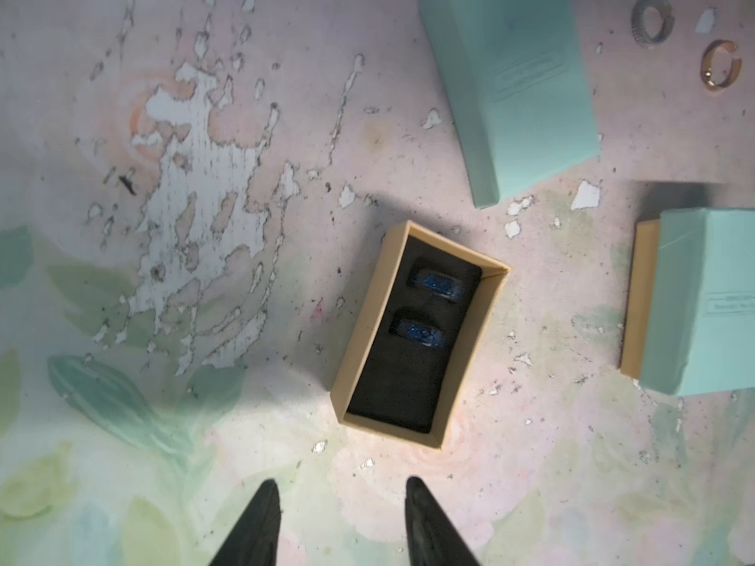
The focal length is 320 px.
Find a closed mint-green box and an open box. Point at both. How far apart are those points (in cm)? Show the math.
Closed mint-green box: at (718, 298), depth ≈ 13.8 cm
Open box: at (362, 343), depth ≈ 12.5 cm
Offset across the image ≈ 15.8 cm
Depth offset = 13.8 - 12.5 = 1.3 cm
Total distance = sqrt(offset across the image^2 + depth offset^2) = sqrt(15.8^2 + 1.3^2) = 15.9 cm
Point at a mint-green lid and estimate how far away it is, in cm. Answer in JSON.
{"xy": [515, 93], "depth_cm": 12.2}
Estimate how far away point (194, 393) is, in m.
0.13
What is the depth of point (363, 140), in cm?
13.1
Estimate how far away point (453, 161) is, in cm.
13.9
